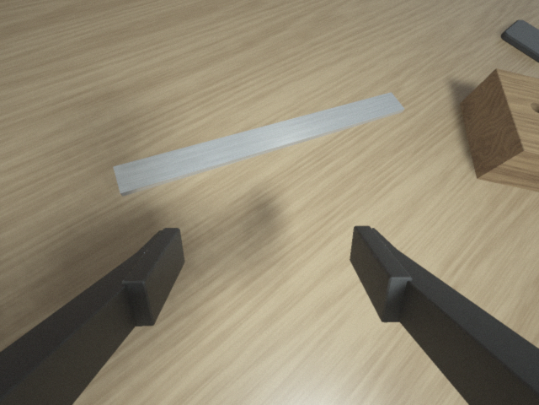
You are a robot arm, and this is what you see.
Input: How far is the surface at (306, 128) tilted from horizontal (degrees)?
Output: 0°.
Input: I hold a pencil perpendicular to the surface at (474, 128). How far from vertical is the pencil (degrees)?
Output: 90°.
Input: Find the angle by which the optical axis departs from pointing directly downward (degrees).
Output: 26°.
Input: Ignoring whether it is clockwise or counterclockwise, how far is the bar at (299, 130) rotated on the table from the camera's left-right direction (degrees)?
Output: 25°.
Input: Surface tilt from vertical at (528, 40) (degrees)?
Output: 90°.
